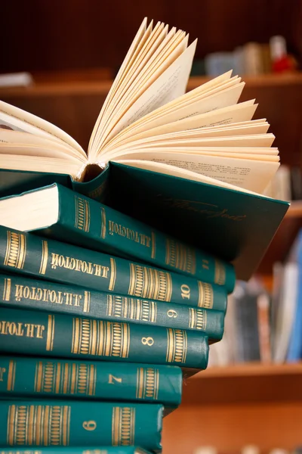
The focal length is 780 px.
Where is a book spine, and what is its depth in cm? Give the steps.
Position in the image: (133, 240)
Edges: (60, 213), (234, 279)
Apparent size = √((234 − 60)² + (279 − 213)²) = 186 px
True size ≈ 17.5 cm
Distance = focal length × true size ÷ apparent size = 780 × 17.5 ÷ 186 = 73.4 cm
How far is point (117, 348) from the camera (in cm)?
69.5
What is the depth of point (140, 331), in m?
0.706
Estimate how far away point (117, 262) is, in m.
0.726
